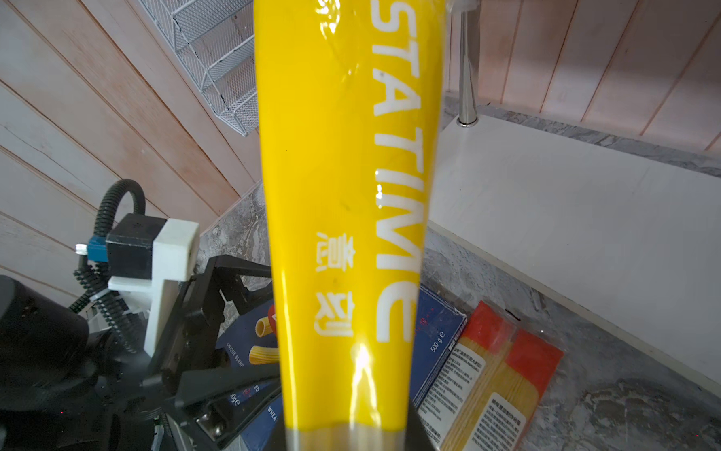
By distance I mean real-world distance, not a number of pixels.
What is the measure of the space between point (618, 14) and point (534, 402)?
18.48 inches

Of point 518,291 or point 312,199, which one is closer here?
point 312,199

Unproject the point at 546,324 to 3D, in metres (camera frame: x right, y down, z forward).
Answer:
(0.210, 0.105, 0.328)

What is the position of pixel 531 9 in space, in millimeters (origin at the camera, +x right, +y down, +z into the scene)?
(264, -314, 440)

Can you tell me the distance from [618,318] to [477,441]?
0.261 metres

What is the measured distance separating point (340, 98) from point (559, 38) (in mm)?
545

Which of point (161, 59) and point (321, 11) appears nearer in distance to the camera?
point (321, 11)

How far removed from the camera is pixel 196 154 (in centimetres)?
53.3

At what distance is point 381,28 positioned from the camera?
0.213 ft

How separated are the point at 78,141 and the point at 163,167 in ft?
0.404

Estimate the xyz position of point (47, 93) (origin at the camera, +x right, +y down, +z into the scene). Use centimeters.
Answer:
(-45.1, -17.9, 35.2)

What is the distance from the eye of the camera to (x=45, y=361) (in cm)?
15.9

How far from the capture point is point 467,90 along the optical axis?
393mm

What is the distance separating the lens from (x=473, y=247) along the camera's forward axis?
33.0cm

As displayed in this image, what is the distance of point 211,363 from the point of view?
0.222m

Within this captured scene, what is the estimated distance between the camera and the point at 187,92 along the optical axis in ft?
1.560

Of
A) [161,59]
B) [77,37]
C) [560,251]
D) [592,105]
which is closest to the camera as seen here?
[560,251]

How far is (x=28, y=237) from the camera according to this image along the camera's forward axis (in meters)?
0.399

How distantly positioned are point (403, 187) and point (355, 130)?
0.058ft

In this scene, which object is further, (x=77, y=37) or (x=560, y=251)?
(x=77, y=37)

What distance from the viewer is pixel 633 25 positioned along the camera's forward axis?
384mm

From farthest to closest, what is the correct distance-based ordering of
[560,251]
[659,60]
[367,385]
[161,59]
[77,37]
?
[161,59] > [659,60] > [77,37] > [560,251] > [367,385]

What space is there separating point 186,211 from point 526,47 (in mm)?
713
